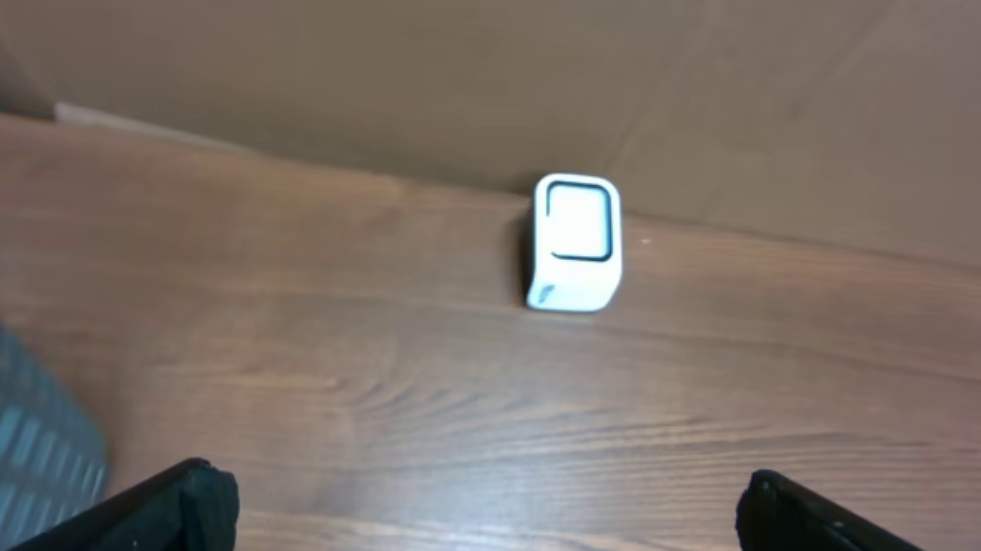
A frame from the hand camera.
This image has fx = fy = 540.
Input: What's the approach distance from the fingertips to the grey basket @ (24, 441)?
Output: 15.4 centimeters
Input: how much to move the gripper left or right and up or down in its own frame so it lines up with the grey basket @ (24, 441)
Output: Left 24.5 centimeters and down 12.3 centimeters
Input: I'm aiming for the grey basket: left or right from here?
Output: Left
